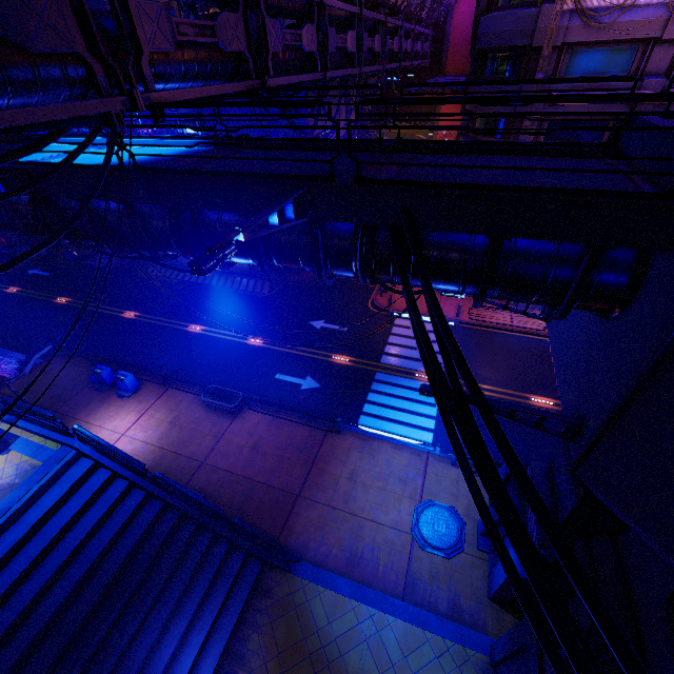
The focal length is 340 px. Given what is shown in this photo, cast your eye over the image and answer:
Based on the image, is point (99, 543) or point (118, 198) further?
point (99, 543)

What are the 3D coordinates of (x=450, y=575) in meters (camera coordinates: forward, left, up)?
(12.16, -4.09, -8.61)

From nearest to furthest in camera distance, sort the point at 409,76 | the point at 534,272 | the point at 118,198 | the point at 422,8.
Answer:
the point at 534,272, the point at 118,198, the point at 422,8, the point at 409,76

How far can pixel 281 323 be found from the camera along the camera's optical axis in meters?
24.7

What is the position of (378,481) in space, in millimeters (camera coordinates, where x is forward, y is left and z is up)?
(14969, -1848, -6432)

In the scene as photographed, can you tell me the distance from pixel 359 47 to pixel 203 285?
67.3 feet

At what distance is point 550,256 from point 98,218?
10917mm

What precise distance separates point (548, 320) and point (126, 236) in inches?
489

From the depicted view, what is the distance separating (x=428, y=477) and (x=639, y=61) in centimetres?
2275

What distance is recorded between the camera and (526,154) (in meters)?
7.91

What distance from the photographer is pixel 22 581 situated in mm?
9758

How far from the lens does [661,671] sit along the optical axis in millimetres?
6637

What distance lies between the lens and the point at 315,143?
941 centimetres

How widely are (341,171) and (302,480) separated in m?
12.8

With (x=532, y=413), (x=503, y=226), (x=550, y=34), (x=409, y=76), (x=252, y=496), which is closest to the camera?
(x=503, y=226)

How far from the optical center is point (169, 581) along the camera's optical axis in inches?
442

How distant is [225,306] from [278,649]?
2134 cm

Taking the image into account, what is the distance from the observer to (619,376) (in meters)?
5.79

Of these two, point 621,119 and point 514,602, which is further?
point 514,602

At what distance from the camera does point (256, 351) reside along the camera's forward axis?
22438 millimetres

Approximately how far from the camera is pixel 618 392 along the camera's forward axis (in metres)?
5.73

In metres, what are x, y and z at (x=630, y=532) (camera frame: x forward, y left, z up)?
(8.33, -7.25, -4.83)

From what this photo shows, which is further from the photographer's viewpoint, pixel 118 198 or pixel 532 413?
pixel 118 198
